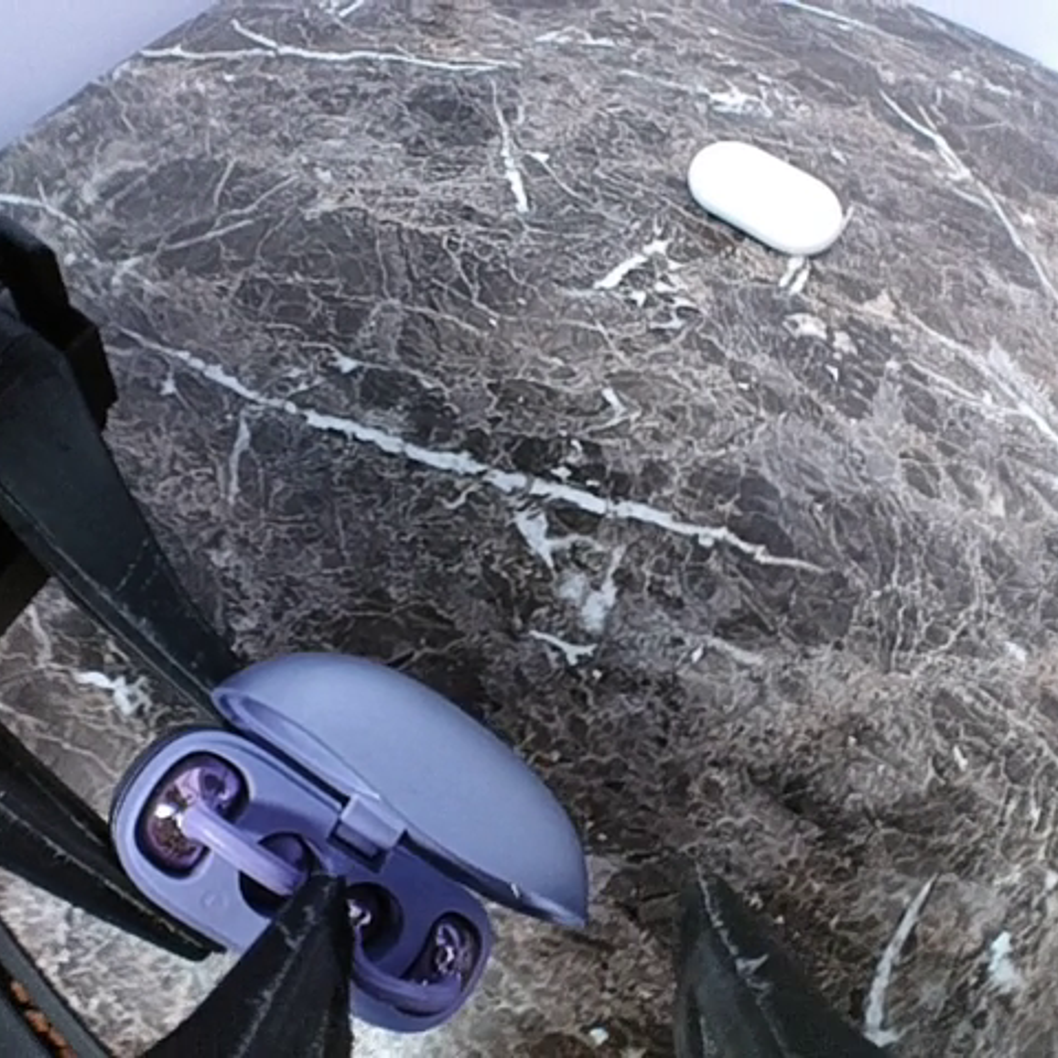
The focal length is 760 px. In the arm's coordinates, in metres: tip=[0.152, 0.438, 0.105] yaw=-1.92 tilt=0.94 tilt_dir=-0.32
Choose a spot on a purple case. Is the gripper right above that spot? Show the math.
Purple case: at (351, 770)
Going straight down, the gripper lands at: (512, 914)
Offset right in the picture ≈ -0.018 m
Offset up in the picture ≈ 0.017 m
Picture right, in the arm's axes = (cos(yaw), sin(yaw)) = (cos(-1.92), sin(-1.92)) = (-0.342, -0.940)
Picture up, in the arm's axes = (-sin(yaw), cos(yaw)) = (0.940, -0.342)
Move = offset right * picture right + offset up * picture up = -0.018 * (-0.342, -0.940) + 0.017 * (0.940, -0.342) = (0.022, 0.011) m
Goal = tip + move = (0.152, 0.438) + (0.022, 0.011) = (0.174, 0.449) m
Distance to move = sqrt(0.022^2 + 0.011^2) = 0.025 m
Lined up (within 0.02 m)? 0.025 >= 0.02, so no
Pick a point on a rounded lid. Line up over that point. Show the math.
Rounded lid: at (382, 739)
Going straight down, the gripper lands at: (512, 914)
Offset right in the picture ≈ -0.014 m
Offset up in the picture ≈ 0.020 m
Picture right, in the arm's axes = (cos(yaw), sin(yaw)) = (cos(-1.92), sin(-1.92)) = (-0.342, -0.940)
Picture up, in the arm's axes = (-sin(yaw), cos(yaw)) = (0.940, -0.342)
Move = offset right * picture right + offset up * picture up = -0.014 * (-0.342, -0.940) + 0.020 * (0.940, -0.342) = (0.024, 0.006) m
Goal = tip + move = (0.152, 0.438) + (0.024, 0.006) = (0.176, 0.444) m
Distance to move = sqrt(0.024^2 + 0.006^2) = 0.025 m
Lined up already (within 0.02 m)? 0.025 >= 0.02, so no
